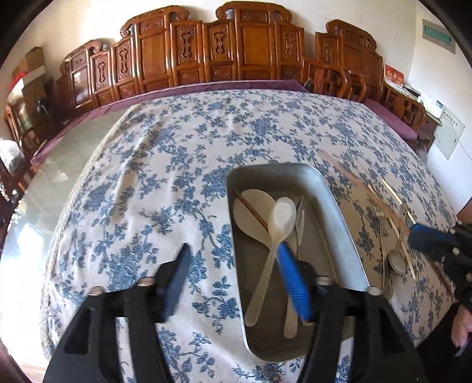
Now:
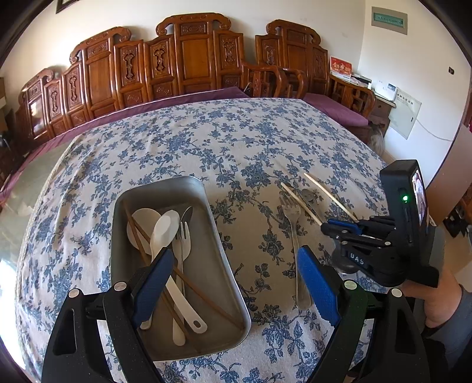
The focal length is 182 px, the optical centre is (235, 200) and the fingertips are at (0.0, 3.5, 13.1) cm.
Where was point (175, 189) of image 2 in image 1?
[286, 175]
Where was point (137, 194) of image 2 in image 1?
[248, 173]
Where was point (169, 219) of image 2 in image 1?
[289, 206]
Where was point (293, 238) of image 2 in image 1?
[381, 238]
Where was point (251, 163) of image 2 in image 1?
[340, 161]
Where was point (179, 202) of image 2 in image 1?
[282, 189]
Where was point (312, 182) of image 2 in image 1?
[388, 189]
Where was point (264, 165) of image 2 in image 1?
[350, 166]
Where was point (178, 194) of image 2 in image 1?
[286, 180]
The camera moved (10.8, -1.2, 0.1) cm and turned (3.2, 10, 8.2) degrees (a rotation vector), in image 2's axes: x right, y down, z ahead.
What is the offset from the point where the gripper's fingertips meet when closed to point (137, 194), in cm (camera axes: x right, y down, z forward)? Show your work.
Match in image 1: (248, 173)
Lens distortion: too large to triangulate
Estimated depth ≈ 22.5 cm
Right of the camera ≈ -13.5 cm
Down from the camera ≈ -0.8 cm
From the fingertips = (right, down, depth) - fingertips = (-13.5, -0.8, 22.5) - (0.0, 3.5, 13.1) = (-13.5, -4.3, 9.4) cm
If I closed now, would that point be between the fingertips? no
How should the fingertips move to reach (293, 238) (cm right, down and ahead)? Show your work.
Match in image 1: (381, 238)
Lens distortion: too large to triangulate
Estimated depth ≈ 23.7 cm
Right of the camera ≈ 7.9 cm
Down from the camera ≈ 5.3 cm
From the fingertips = (right, down, depth) - fingertips = (7.9, 5.3, 23.7) - (0.0, 3.5, 13.1) = (7.9, 1.8, 10.6) cm
If I closed now, would that point be between the fingertips? no
